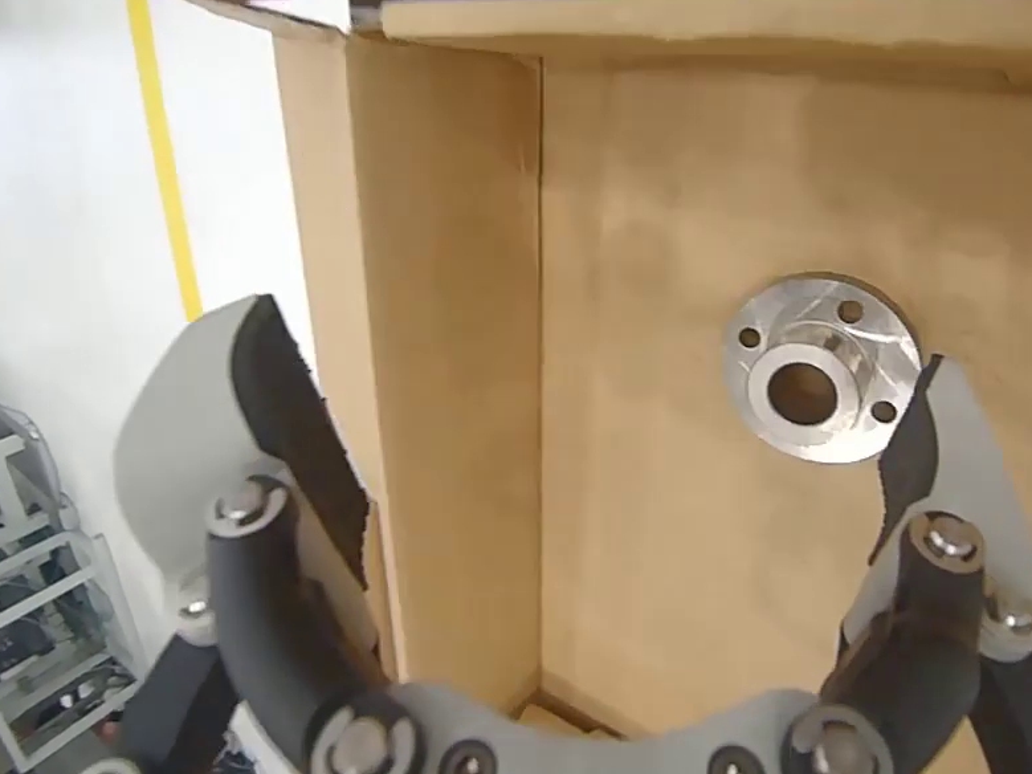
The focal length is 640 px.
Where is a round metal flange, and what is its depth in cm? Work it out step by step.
Pixel: (818, 358)
Edge pixels: (786, 451), (850, 280)
Apparent span = sqrt((850 - 786)^2 + (451 - 280)^2) = 183 px
True span: about 5.2 cm
Depth = focal length * true span / apparent span = 640 * 5.2 / 183 = 18.2 cm
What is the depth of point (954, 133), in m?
0.149
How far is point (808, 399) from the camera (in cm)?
18.0
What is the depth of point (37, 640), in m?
3.190
